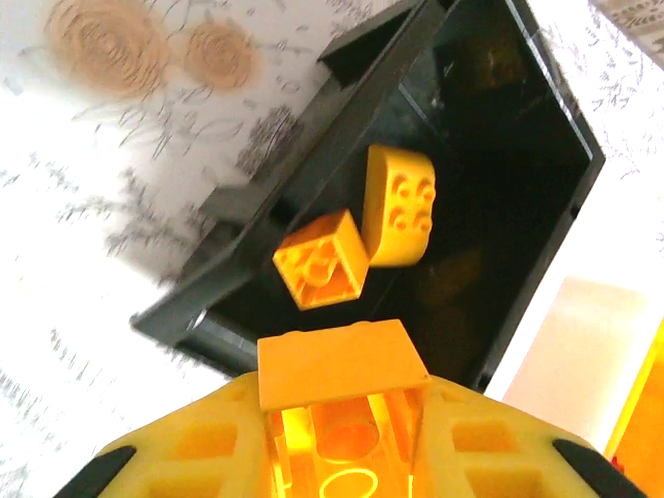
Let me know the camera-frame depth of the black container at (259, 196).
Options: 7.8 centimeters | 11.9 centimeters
11.9 centimeters
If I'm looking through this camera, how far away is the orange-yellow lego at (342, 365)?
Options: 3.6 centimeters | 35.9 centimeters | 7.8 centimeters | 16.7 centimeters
7.8 centimeters
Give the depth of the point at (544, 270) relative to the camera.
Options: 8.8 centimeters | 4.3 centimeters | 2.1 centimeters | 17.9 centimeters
17.9 centimeters
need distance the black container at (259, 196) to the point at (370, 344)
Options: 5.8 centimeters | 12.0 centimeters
5.8 centimeters
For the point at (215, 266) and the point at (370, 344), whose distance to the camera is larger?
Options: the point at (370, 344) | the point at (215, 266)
the point at (215, 266)
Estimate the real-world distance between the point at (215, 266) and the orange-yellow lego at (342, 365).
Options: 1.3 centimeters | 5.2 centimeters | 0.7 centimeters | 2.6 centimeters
5.2 centimeters
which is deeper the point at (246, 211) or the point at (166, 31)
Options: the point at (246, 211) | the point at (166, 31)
the point at (166, 31)
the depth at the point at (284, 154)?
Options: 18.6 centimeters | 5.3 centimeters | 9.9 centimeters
18.6 centimeters
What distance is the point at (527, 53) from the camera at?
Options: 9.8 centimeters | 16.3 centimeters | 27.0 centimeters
16.3 centimeters
